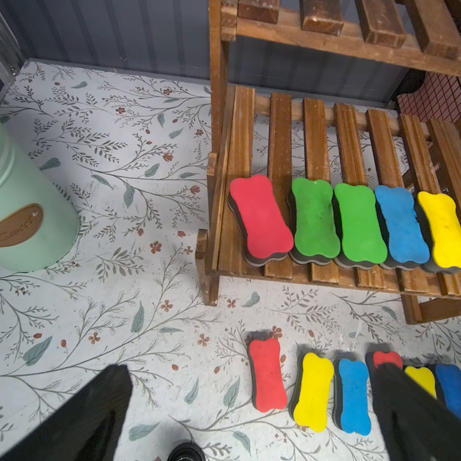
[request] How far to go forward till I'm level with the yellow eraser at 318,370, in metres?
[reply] About 0.141 m.
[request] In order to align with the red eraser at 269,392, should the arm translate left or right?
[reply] Right.
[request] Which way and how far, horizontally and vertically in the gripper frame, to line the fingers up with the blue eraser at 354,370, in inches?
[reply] Right 5.1 in / down 7.6 in.
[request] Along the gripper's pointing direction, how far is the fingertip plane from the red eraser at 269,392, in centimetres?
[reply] About 11.9 cm.
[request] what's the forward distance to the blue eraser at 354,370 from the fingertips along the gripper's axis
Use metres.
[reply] About 0.144 m.
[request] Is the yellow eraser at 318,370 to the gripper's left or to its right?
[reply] Right.
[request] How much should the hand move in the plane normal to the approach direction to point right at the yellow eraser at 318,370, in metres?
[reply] Right 0.084 m / down 0.190 m.
